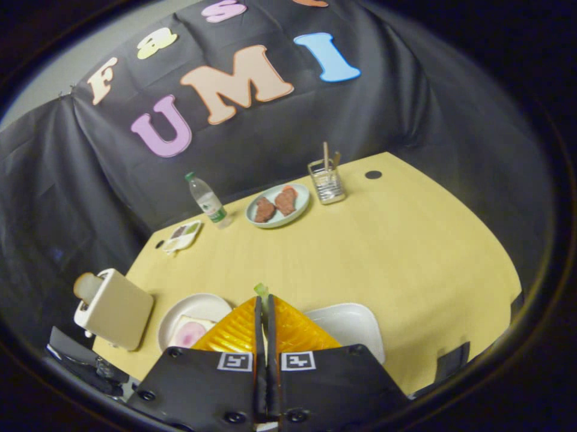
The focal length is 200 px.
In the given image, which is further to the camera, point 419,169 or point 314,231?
point 419,169

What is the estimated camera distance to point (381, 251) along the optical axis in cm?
35.7

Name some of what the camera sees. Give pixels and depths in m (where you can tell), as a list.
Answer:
- water bottle [207,201]
- small sauce dish [183,236]: 0.672 m
- yellow table [389,252]: 0.347 m
- bread slice [86,287]
- cream toaster [116,309]: 0.271 m
- round white plate [191,305]: 0.358 m

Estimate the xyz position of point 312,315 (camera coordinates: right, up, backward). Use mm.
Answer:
(42, -183, -280)

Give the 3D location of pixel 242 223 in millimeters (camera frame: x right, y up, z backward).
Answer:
(-151, -28, -637)

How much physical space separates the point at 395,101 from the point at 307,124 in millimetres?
424

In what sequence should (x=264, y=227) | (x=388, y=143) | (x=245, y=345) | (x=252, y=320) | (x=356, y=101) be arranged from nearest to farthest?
(x=245, y=345)
(x=252, y=320)
(x=264, y=227)
(x=356, y=101)
(x=388, y=143)

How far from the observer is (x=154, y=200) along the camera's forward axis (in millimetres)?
882

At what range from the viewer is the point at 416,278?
27.3 cm

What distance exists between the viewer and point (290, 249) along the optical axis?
1.491 feet

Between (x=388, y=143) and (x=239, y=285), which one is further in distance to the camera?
(x=388, y=143)

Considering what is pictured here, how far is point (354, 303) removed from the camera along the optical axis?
269mm

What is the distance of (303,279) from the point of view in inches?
14.28

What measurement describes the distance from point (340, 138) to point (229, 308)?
788mm

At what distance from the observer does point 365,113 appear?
2.169ft

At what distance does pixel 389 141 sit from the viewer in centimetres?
72.6

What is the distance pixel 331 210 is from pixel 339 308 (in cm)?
32.4

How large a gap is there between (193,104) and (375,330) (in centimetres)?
97.9
